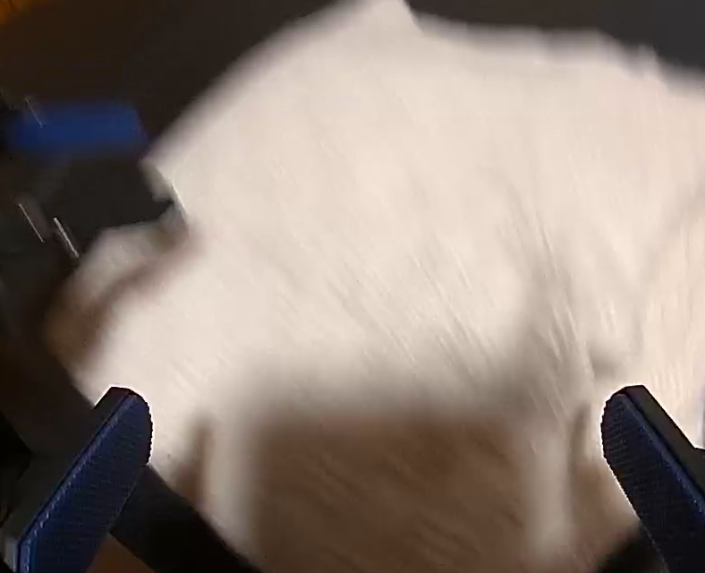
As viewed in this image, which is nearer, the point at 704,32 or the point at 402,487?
the point at 402,487

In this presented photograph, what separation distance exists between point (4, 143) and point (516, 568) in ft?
0.727

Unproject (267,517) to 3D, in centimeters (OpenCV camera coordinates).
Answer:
(-3.2, 8.6, 19.1)

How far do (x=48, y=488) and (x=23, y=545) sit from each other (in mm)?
13

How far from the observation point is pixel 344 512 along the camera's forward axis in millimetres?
184

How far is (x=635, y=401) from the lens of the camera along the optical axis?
9.9 centimetres

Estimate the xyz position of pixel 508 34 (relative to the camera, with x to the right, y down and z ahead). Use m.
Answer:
(0.108, -0.173, 0.343)

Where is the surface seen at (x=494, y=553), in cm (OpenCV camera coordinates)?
(4.5, 8.8, 16.2)

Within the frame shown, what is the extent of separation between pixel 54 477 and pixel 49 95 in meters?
0.568

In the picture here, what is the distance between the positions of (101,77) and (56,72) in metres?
0.125

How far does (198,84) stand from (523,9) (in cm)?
26.1

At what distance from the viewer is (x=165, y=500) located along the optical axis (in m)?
0.207

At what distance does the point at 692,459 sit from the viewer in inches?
3.05

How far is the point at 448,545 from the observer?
0.551 ft

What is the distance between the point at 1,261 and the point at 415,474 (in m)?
0.145

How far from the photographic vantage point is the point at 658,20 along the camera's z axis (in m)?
0.314

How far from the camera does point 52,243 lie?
11.7 cm

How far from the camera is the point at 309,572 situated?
0.579ft

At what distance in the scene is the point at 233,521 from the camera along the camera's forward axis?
0.635ft
